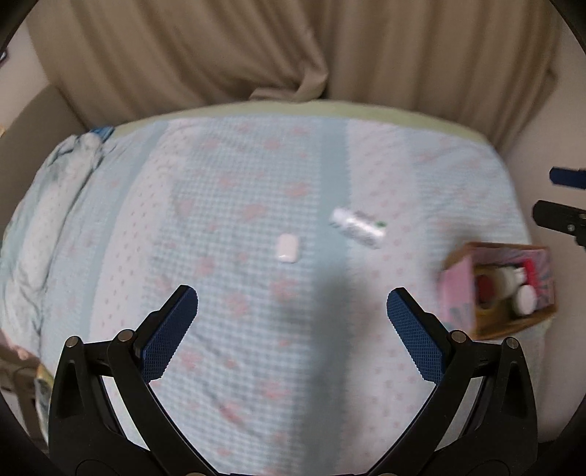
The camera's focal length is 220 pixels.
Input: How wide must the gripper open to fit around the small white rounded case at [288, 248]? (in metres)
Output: 0.045 m.
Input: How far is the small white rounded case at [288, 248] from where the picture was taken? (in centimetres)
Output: 44.4 cm.
